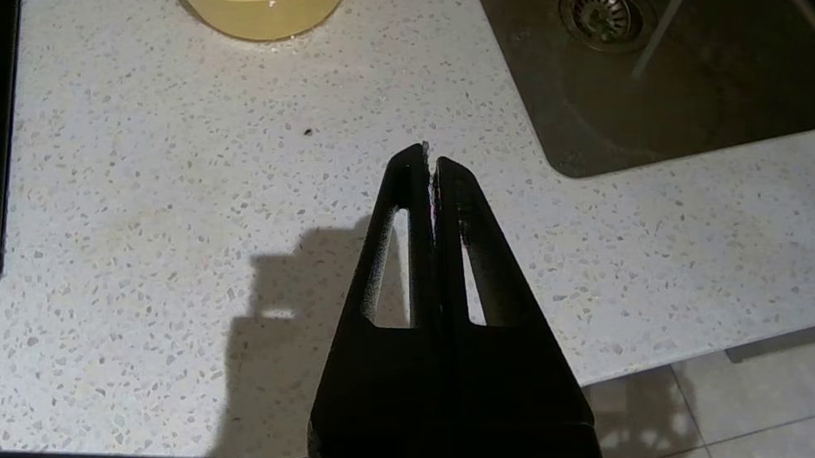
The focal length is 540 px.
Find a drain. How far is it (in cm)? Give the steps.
Location: (607, 10)
Opposite edges: (560, 14), (654, 14)
Size in pixels = 654 - 560 = 94 px
Real size ≈ 11.0 cm
Distance = focal length · real size / size in pixels = 540 · 11.0 / 94 = 63.2 cm
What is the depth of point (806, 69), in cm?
58.8
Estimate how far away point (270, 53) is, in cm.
31.9
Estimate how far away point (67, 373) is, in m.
0.245
